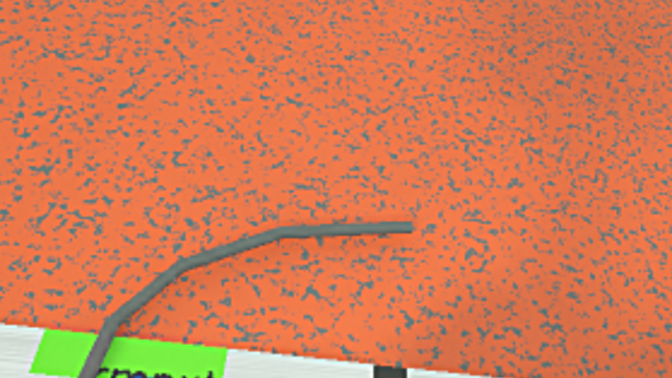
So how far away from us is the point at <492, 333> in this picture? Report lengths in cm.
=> roughly 25.6 cm
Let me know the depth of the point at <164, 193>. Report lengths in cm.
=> roughly 27.8 cm
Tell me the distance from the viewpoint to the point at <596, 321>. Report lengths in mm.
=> roughly 267 mm
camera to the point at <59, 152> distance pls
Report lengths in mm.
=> roughly 284 mm
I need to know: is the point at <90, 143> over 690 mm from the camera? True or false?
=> false
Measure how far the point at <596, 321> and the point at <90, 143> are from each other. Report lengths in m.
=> roughly 0.205 m
